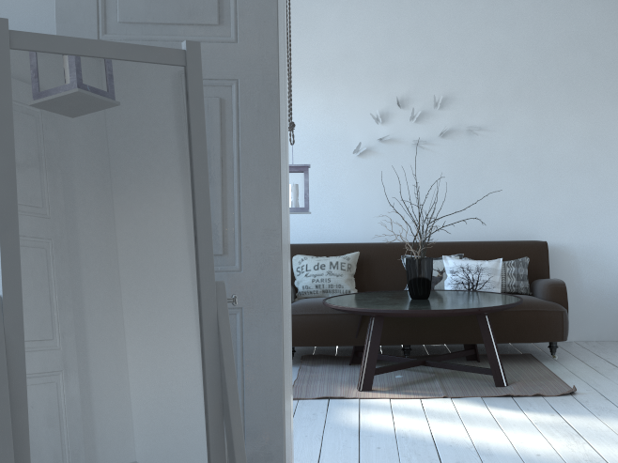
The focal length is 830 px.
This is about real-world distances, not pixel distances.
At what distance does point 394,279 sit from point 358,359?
0.83m

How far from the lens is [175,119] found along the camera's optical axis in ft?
6.76

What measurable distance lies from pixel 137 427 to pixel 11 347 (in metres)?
0.34

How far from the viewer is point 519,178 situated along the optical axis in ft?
21.7

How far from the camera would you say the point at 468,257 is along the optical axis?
21.0 ft

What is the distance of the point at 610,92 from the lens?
6.57 meters

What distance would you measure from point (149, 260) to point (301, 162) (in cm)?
478

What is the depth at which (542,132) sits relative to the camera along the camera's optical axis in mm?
6609

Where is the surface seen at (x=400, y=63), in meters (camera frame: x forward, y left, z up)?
(6.66, -0.74, 1.35)

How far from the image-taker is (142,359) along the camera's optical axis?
1.96 meters

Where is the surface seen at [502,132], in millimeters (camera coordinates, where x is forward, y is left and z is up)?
(6627, -1563, 797)

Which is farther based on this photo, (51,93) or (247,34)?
(247,34)

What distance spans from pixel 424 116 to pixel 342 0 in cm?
114

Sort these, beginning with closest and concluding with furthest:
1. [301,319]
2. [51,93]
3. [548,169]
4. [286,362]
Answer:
[51,93]
[286,362]
[301,319]
[548,169]

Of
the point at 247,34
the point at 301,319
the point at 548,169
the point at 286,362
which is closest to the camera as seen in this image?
the point at 247,34

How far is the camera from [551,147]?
6604 mm

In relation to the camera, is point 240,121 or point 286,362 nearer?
point 240,121

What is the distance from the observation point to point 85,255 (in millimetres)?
1917

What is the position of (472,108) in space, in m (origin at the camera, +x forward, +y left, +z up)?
(6.64, -1.32, 0.99)

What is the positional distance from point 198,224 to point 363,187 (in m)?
4.71

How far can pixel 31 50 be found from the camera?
6.21ft

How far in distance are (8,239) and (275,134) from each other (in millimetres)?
1037

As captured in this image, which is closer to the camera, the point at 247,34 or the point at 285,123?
the point at 247,34
